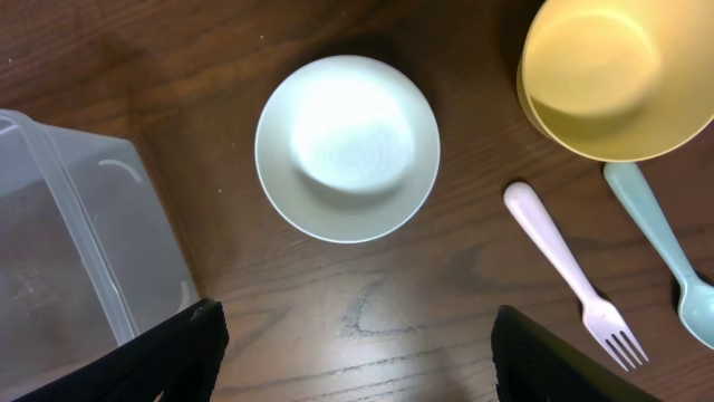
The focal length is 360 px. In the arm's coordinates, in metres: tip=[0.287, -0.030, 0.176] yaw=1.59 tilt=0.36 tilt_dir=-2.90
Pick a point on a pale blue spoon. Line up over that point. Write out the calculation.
Pale blue spoon: at (626, 179)
Spot straight below the gripper: (373, 236)
Offset right in the picture ≈ 0.180 m
Offset up in the picture ≈ 0.039 m
Picture right, in the arm's axes = (cos(yaw), sin(yaw)) = (cos(1.59), sin(1.59)) = (-0.019, 1.000)
Picture up, in the arm's axes = (-sin(yaw), cos(yaw)) = (-1.000, -0.019)
Move = offset right × picture right + offset up × picture up = 0.180 × (-0.019, 1.000) + 0.039 × (-1.000, -0.019) = (-0.042, 0.179) m
Goal = tip + move = (0.287, -0.030) + (-0.042, 0.179) = (0.245, 0.149) m
Length of the move = √((-0.042)² + 0.179²) = 0.184 m
Already lined up (within 0.02 m)? 0.184 ≥ 0.02, so no
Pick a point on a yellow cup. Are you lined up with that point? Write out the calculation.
Yellow cup: at (616, 68)
Spot straight below the gripper: (373, 236)
Offset right in the picture ≈ 0.169 m
Offset up in the picture ≈ 0.117 m
Picture right, in the arm's axes = (cos(yaw), sin(yaw)) = (cos(1.59), sin(1.59)) = (-0.019, 1.000)
Picture up, in the arm's axes = (-sin(yaw), cos(yaw)) = (-1.000, -0.019)
Move = offset right × picture right + offset up × picture up = 0.169 × (-0.019, 1.000) + 0.117 × (-1.000, -0.019) = (-0.120, 0.167) m
Goal = tip + move = (0.287, -0.030) + (-0.120, 0.167) = (0.167, 0.137) m
Length of the move = √((-0.120)² + 0.167²) = 0.206 m
Lined up (within 0.02 m)? 0.206 ≥ 0.02, so no
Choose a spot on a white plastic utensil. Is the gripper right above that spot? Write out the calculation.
White plastic utensil: at (604, 322)
Spot straight below the gripper: (373, 236)
Offset right in the picture ≈ 0.174 m
Offset up in the picture ≈ -0.069 m
Picture right, in the arm's axes = (cos(yaw), sin(yaw)) = (cos(1.59), sin(1.59)) = (-0.019, 1.000)
Picture up, in the arm's axes = (-sin(yaw), cos(yaw)) = (-1.000, -0.019)
Move = offset right × picture right + offset up × picture up = 0.174 × (-0.019, 1.000) + (-0.069) × (-1.000, -0.019) = (0.066, 0.175) m
Goal = tip + move = (0.287, -0.030) + (0.066, 0.175) = (0.353, 0.145) m
Length of the move = √(0.066² + 0.175²) = 0.187 m
Lined up (within 0.02 m)? 0.187 ≥ 0.02, so no
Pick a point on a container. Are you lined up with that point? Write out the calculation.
Container: at (95, 278)
Spot straight below the gripper: (373, 236)
Offset right in the picture ≈ -0.152 m
Offset up in the picture ≈ -0.018 m
Picture right, in the arm's axes = (cos(yaw), sin(yaw)) = (cos(1.59), sin(1.59)) = (-0.019, 1.000)
Picture up, in the arm's axes = (-sin(yaw), cos(yaw)) = (-1.000, -0.019)
Move = offset right × picture right + offset up × picture up = -0.152 × (-0.019, 1.000) + (-0.018) × (-1.000, -0.019) = (0.021, -0.152) m
Goal = tip + move = (0.287, -0.030) + (0.021, -0.152) = (0.308, -0.182) m
Length of the move = √(0.021² + (-0.152)²) = 0.153 m
Lined up (within 0.02 m)? 0.153 ≥ 0.02, so no
